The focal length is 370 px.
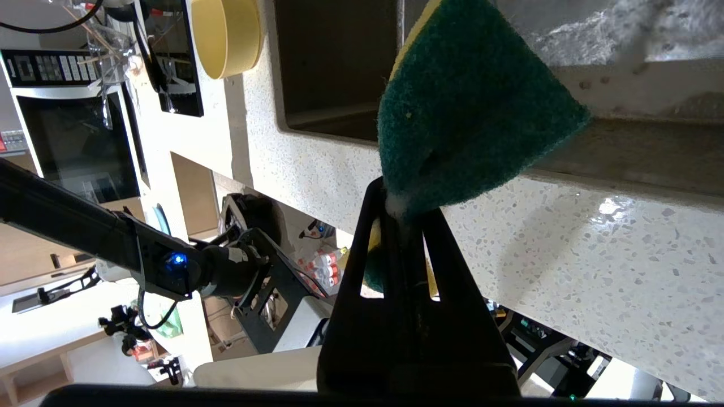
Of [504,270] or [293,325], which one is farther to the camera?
[293,325]

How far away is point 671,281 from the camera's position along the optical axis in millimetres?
181

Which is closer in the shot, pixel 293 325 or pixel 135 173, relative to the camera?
pixel 293 325

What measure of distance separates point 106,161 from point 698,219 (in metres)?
1.455

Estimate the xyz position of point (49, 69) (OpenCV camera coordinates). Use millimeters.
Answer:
(-888, -385, 1027)

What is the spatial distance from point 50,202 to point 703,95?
2.140ft

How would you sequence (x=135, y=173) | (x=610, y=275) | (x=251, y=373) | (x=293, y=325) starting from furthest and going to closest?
(x=135, y=173) → (x=293, y=325) → (x=251, y=373) → (x=610, y=275)

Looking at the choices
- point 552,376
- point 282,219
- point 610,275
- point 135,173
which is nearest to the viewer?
point 610,275

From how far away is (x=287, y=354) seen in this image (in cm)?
39.7

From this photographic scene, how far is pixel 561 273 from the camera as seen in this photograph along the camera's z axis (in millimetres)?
223

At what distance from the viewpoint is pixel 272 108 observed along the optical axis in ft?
1.528

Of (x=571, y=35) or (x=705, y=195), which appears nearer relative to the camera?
(x=705, y=195)

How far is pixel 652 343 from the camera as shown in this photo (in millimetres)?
194

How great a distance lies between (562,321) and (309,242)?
1992mm

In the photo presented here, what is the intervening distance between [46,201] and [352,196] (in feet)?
1.145

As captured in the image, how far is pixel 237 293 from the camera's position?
626 millimetres

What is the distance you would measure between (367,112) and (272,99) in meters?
0.140

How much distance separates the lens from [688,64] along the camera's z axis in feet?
0.990

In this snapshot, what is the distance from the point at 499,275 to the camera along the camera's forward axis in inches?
10.19

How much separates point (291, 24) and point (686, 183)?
42.2 centimetres

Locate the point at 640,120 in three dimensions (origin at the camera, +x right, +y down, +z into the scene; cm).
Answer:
(25.8, -8.0, 33.5)

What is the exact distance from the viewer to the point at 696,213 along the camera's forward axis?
0.550 feet

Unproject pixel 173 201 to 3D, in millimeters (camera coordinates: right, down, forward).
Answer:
(-614, -13, 1180)
